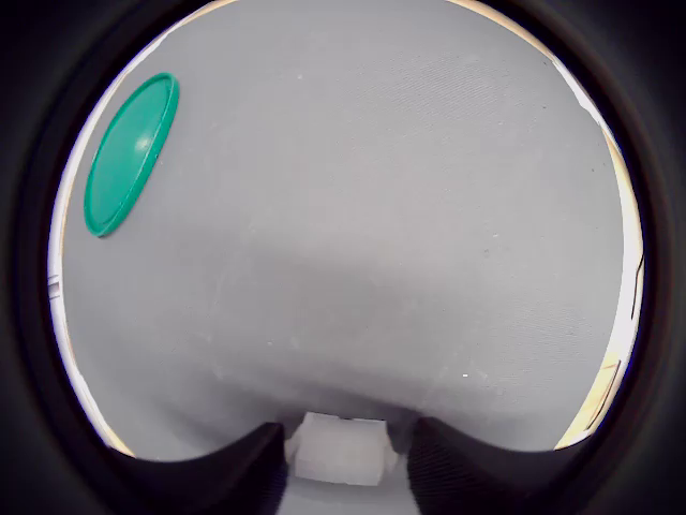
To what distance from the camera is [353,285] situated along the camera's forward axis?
0.258 ft

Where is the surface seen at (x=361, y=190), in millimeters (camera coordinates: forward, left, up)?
(77, -4, 19)

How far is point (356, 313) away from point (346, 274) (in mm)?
11

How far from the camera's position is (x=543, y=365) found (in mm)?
75

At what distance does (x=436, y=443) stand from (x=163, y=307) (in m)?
0.094

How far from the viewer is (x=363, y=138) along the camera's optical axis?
3.00 inches

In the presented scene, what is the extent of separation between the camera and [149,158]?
76 millimetres

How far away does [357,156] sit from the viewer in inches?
3.02

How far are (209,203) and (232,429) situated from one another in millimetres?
79

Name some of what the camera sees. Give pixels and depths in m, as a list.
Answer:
- lid [130,152]: 0.078 m
- white terminal [340,449]: 0.063 m

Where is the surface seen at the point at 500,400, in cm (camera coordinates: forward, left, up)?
(7.7, -5.2, -4.6)

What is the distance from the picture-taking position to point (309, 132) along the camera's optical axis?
0.077 m

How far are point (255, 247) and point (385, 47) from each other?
81 mm

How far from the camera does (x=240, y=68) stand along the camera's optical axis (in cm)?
7.7

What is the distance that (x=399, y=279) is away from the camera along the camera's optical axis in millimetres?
78
